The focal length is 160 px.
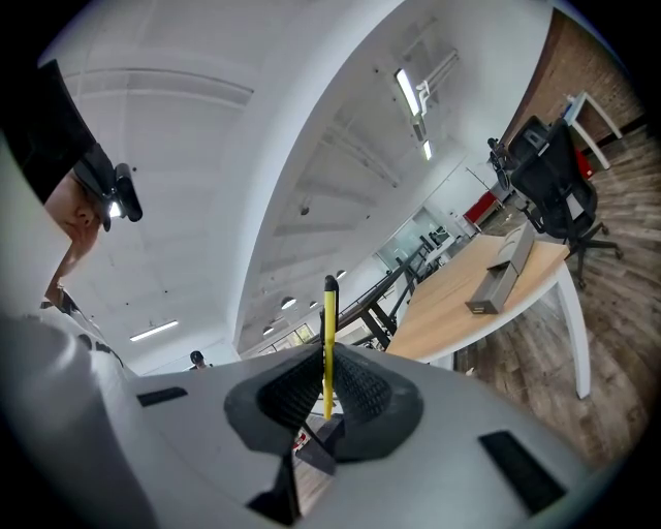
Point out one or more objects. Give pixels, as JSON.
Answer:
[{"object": "yellow knife", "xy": [328, 331]}]

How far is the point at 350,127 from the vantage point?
239.7 cm

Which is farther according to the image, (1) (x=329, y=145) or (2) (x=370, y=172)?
(2) (x=370, y=172)

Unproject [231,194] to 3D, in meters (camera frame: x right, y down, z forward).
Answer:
(-1.337, -1.011, 1.822)

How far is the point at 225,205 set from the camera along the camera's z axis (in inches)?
78.78

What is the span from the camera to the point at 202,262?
9.957ft

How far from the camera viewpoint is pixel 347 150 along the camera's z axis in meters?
2.82

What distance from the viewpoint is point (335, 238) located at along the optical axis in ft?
20.57

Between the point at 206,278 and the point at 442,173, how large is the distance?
813.2 centimetres

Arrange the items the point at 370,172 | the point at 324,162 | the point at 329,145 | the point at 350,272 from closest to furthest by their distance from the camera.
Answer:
the point at 329,145 → the point at 324,162 → the point at 370,172 → the point at 350,272

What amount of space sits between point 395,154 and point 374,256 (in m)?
4.30

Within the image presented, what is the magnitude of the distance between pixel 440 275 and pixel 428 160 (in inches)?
228.01

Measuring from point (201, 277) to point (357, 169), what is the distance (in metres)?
4.94

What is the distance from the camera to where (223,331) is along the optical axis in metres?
3.96

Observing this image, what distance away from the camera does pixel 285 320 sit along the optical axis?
23.785 ft

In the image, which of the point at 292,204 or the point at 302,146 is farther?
the point at 292,204

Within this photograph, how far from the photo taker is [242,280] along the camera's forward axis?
211.6 centimetres

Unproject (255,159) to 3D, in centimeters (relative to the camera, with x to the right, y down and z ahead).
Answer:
(-76.1, -112.4, 133.3)
